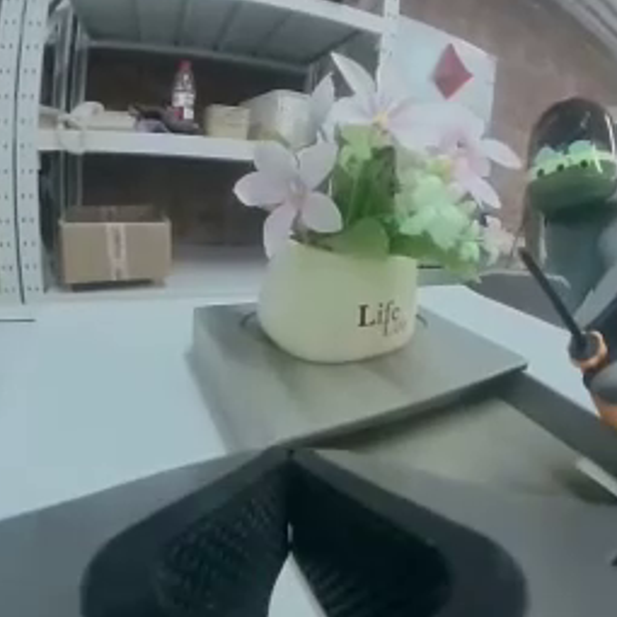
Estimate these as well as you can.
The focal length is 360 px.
Operator: What would a ruler say the cream flower pot is, lengthwise, in centimetres?
Robot: 11.6
Operator: Not the length, the width: how wide is the cream flower pot, in centimetres?
Robot: 7.2
Operator: Checking: how far is the screwdriver near [586, 347] from the cream flower pot near [332, 308], in centimetres?
Robot: 14.9
